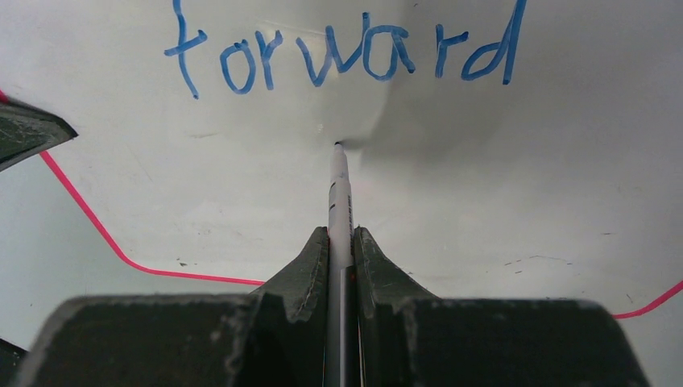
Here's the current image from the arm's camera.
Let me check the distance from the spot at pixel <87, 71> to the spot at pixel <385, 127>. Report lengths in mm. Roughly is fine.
148 mm.

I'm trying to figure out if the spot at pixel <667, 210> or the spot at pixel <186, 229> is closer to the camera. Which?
The spot at pixel <667, 210>.

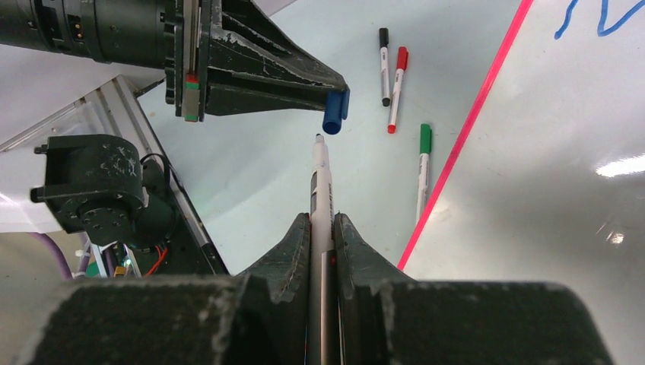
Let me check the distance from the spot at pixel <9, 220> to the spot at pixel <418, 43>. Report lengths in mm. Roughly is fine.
494 mm.

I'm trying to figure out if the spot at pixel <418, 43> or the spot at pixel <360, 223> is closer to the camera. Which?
The spot at pixel <360, 223>.

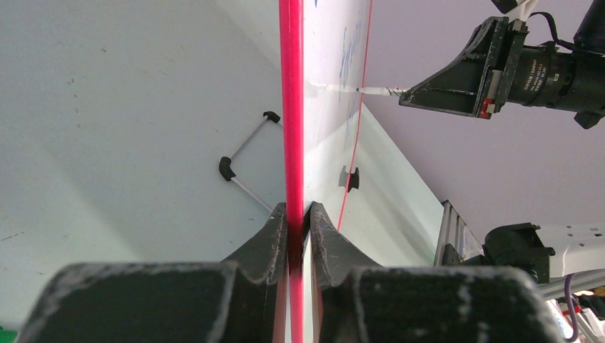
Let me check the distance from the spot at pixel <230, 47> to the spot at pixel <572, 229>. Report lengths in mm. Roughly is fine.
569 mm.

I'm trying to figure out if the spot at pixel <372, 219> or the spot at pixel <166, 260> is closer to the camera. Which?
The spot at pixel <166, 260>.

